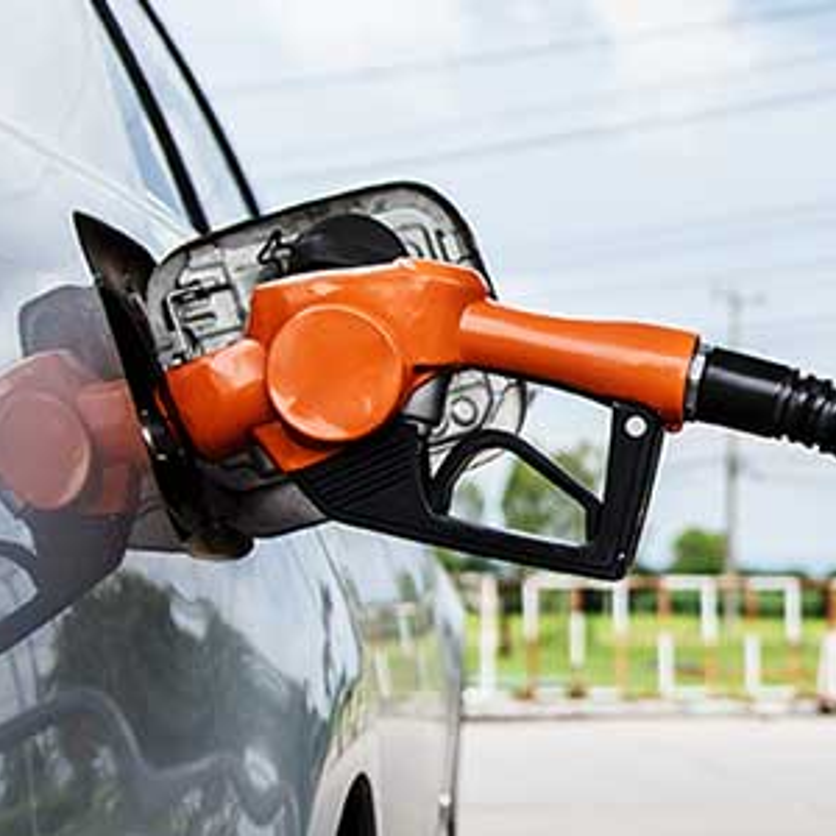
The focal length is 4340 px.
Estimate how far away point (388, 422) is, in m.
1.971
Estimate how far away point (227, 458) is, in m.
1.977
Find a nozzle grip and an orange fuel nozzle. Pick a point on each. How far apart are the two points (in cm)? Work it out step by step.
Nozzle grip: pixel (424, 494), depth: about 197.6 cm
Orange fuel nozzle: pixel (399, 349), depth: about 197.1 cm
Offset in the image plane: about 6.7 cm
Depth offset = 197.6 - 197.1 = 0.5 cm
Total distance = sqrt(offset in the image plane^2 + depth offset^2) = sqrt(6.7^2 + 0.5^2) = 6.7 cm
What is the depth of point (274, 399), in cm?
196.7
